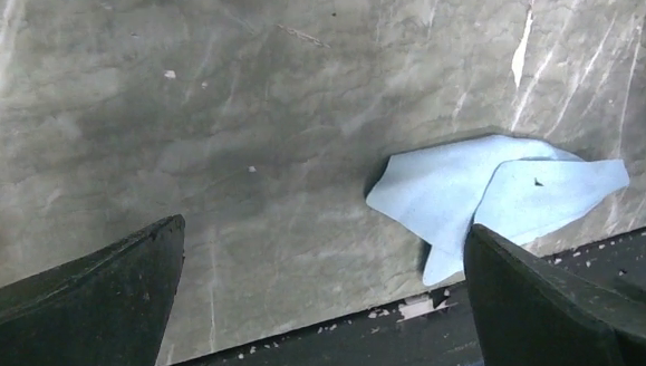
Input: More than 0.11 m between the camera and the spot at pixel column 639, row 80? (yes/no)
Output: Yes.
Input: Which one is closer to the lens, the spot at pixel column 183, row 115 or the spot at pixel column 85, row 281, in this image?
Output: The spot at pixel column 85, row 281.
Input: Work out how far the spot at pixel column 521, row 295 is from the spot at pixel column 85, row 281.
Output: 0.088 m.
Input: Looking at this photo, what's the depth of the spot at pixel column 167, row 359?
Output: 0.198 m.
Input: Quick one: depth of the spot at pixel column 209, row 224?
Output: 0.181 m.
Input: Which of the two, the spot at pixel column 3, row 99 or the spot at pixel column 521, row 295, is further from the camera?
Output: The spot at pixel column 3, row 99.
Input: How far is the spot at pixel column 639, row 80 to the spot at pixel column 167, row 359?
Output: 0.269 m.
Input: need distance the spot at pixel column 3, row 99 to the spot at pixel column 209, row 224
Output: 0.075 m.
